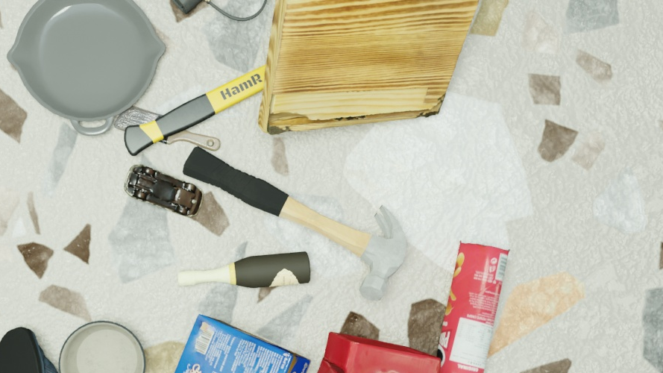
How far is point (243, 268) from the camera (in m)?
0.938
